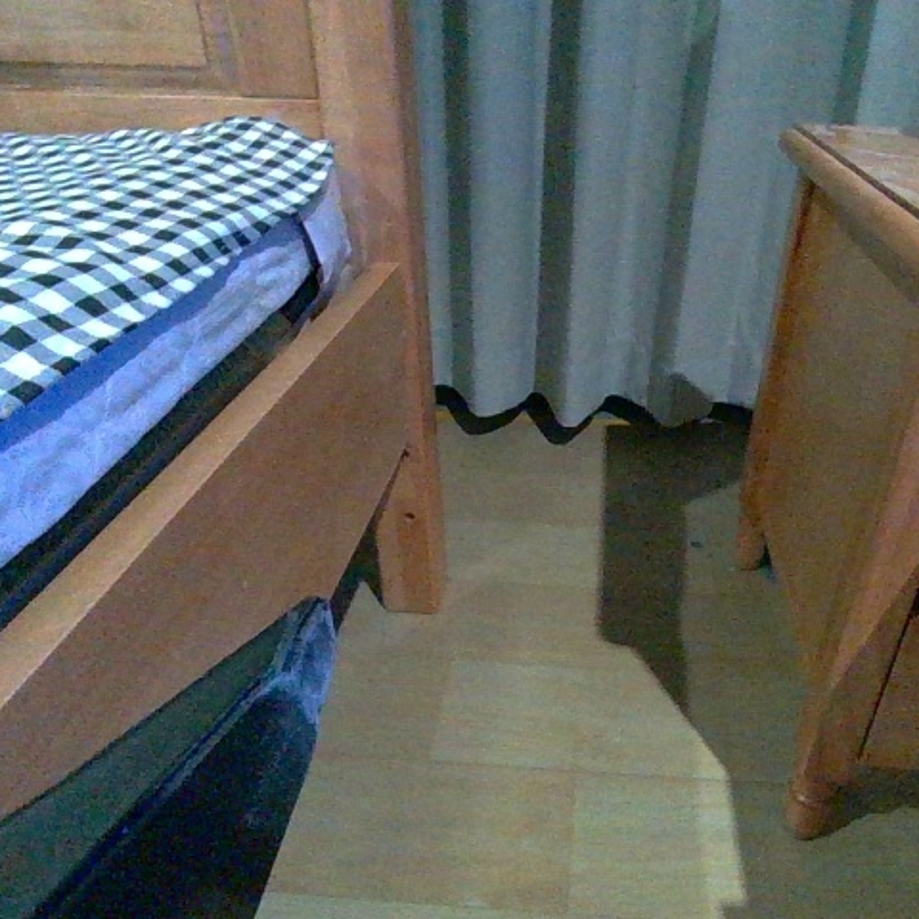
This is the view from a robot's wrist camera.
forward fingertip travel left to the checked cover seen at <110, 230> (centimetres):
27.3
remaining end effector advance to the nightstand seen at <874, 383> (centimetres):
36.2
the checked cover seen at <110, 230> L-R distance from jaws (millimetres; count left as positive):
+214
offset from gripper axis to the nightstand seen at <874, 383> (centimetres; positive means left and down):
[-18.4, +12.2]
